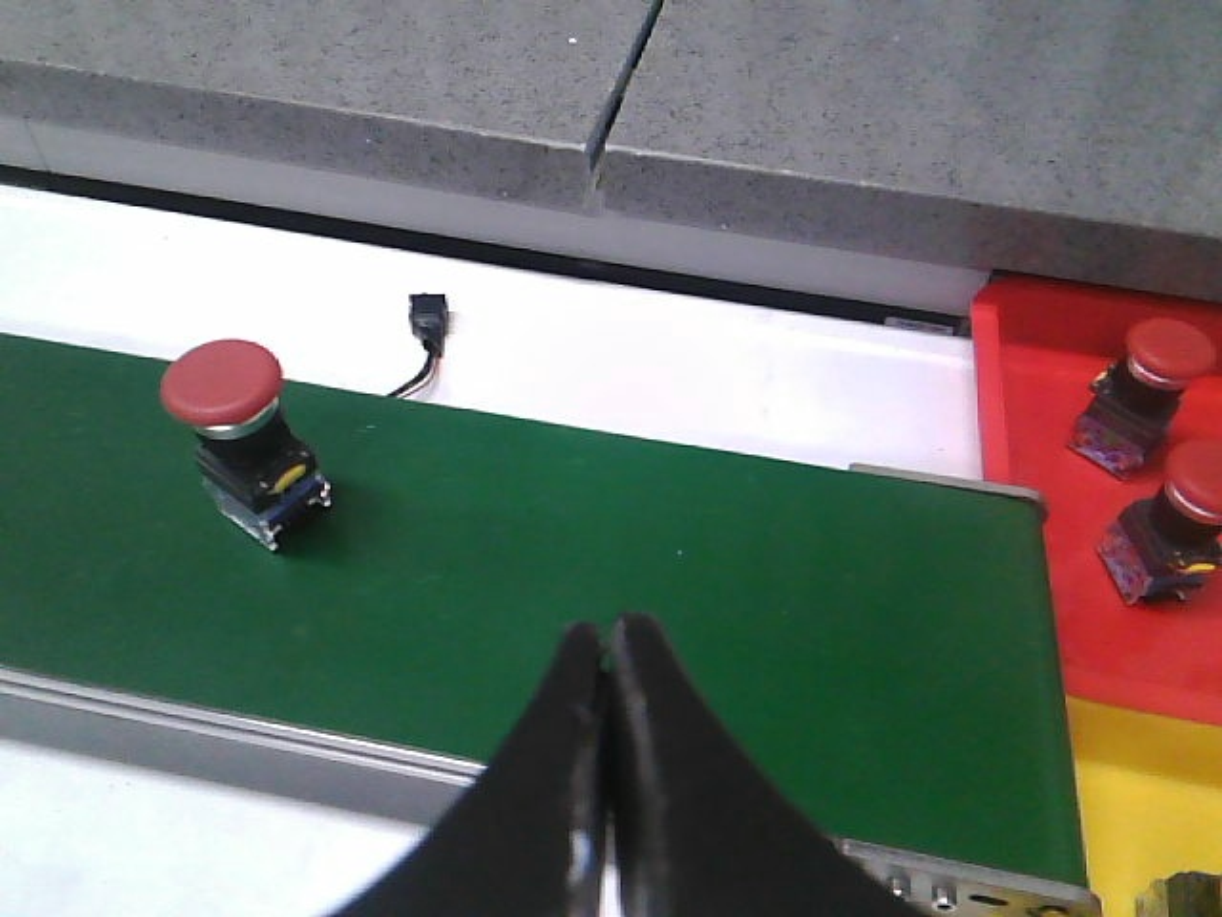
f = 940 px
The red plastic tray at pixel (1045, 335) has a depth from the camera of 51.8 cm.
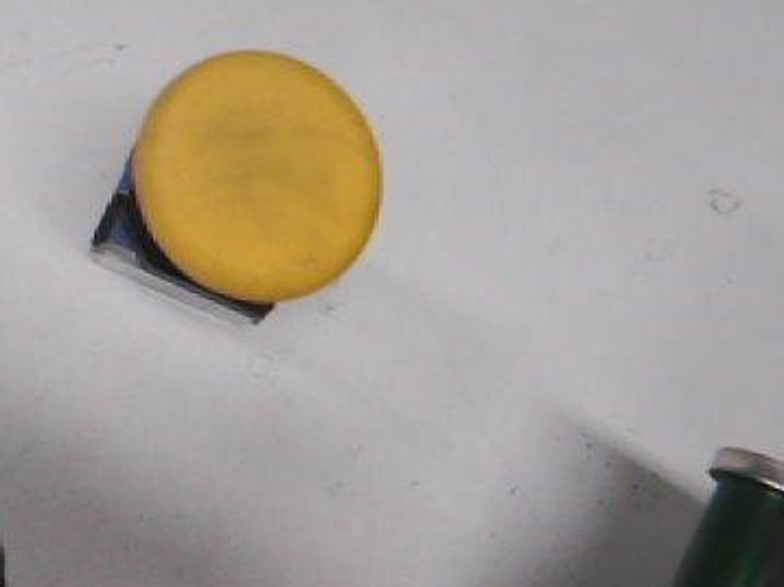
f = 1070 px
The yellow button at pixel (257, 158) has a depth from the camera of 16.3 cm.
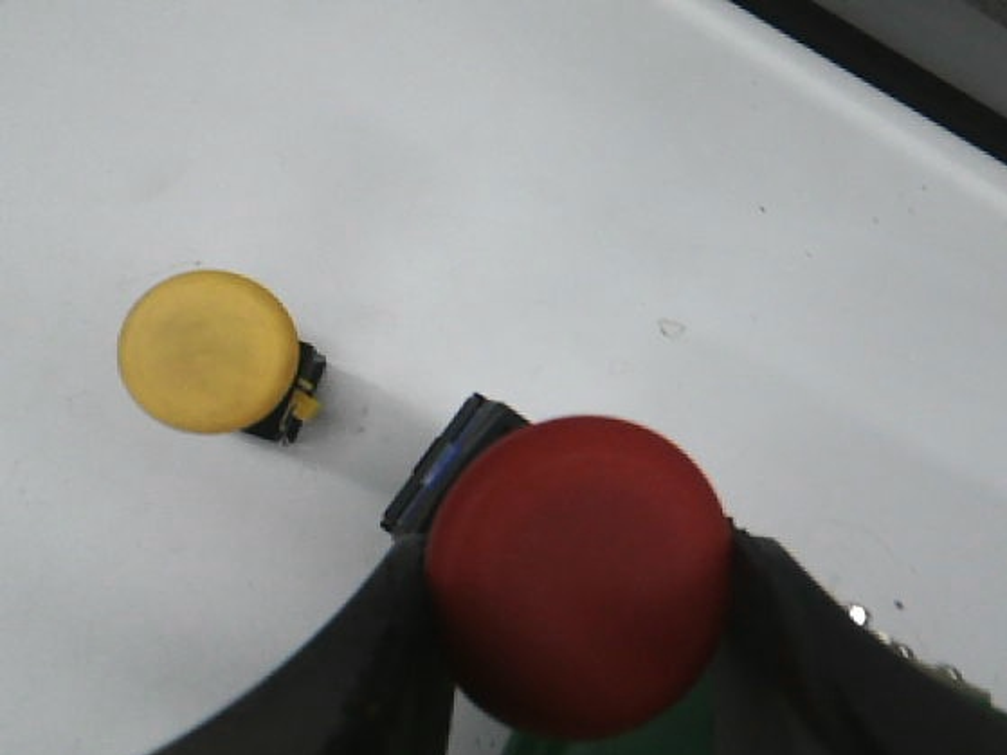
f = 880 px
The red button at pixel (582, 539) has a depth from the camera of 10.9 cm.
